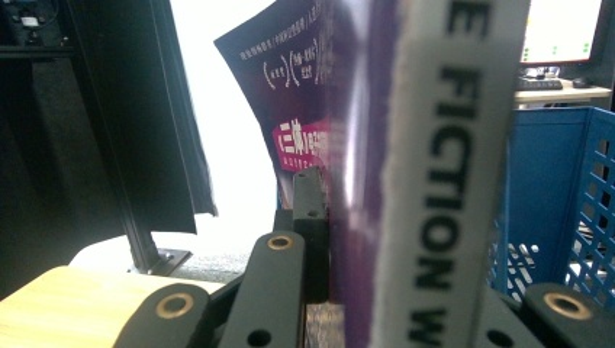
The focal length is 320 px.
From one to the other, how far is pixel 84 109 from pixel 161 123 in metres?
0.316

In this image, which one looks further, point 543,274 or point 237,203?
point 237,203

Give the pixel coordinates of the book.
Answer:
(428,180)

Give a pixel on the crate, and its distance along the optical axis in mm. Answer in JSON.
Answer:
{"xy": [559, 189], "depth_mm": 292}

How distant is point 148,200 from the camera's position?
4.986 ft

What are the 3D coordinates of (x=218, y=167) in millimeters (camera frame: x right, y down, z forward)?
(-547, -38, 1948)

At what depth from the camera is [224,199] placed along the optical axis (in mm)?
2026

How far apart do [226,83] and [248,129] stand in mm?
283

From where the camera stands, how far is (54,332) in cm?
44.4

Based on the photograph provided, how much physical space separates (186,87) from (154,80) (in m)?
0.420

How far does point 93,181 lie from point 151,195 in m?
0.246

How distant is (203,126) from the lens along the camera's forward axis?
185.9 cm

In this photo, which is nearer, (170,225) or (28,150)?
(28,150)

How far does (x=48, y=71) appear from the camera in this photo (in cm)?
123.1

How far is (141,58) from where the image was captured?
1297 millimetres

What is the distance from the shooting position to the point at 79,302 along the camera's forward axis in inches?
19.68

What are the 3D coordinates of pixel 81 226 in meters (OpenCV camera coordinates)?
(-1.011, 0.240, 1.406)

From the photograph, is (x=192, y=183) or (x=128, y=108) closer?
(x=128, y=108)

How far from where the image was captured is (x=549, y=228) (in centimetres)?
30.5
